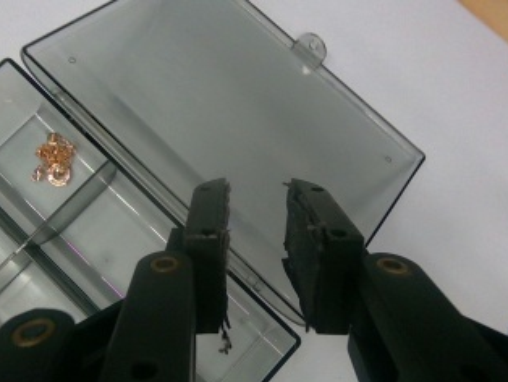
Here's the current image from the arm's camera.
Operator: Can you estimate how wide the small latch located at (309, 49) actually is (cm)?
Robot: 2.1 centimeters.
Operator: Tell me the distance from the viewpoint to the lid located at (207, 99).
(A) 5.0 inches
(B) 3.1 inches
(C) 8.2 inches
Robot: (C)
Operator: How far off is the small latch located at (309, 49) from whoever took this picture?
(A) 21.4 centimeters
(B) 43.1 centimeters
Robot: (A)
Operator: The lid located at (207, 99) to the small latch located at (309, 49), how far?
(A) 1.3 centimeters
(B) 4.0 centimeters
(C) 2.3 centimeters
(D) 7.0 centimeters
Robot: (D)
